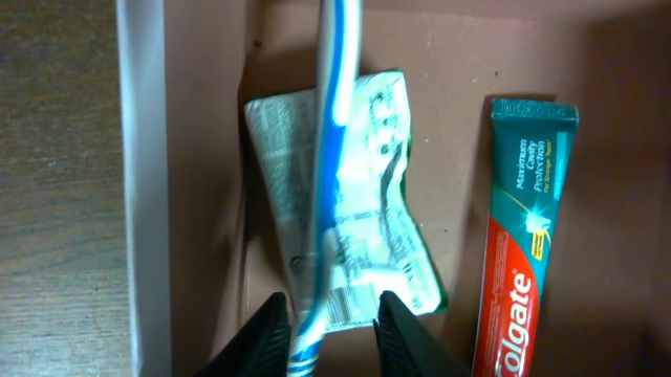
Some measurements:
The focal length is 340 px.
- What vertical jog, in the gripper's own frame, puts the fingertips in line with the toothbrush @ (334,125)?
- up 4.4 centimeters
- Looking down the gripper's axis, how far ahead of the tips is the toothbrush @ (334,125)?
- roughly 3.1 centimeters
